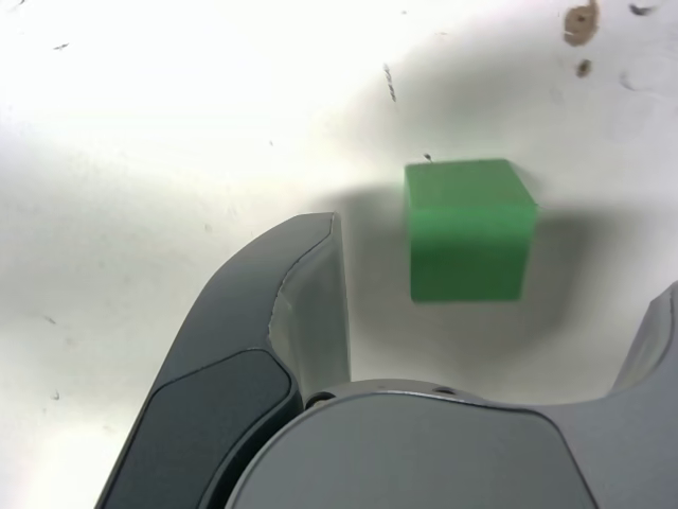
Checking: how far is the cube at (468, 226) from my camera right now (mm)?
Approximately 134mm
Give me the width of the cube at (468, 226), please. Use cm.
Approximately 4.0cm
